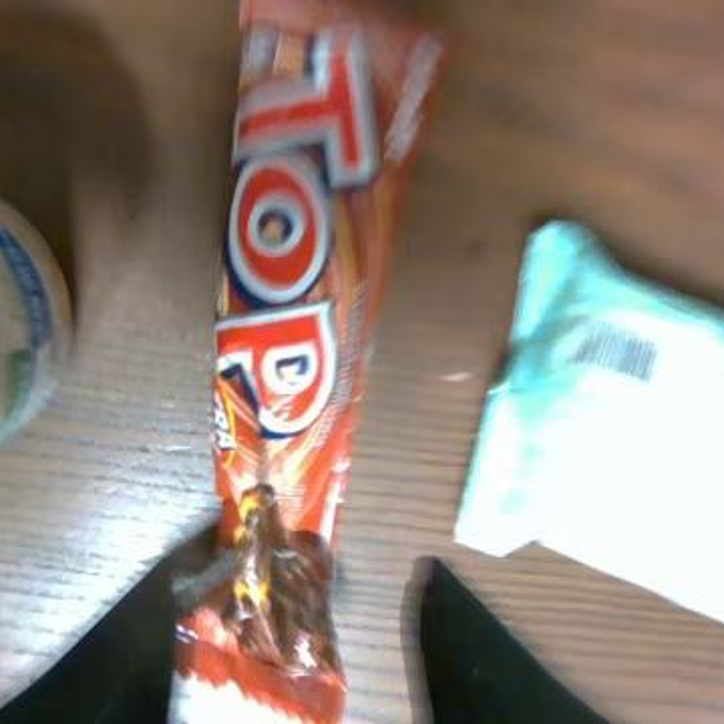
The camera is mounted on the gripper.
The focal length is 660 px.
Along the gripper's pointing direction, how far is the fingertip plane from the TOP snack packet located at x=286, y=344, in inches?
2.3 in.
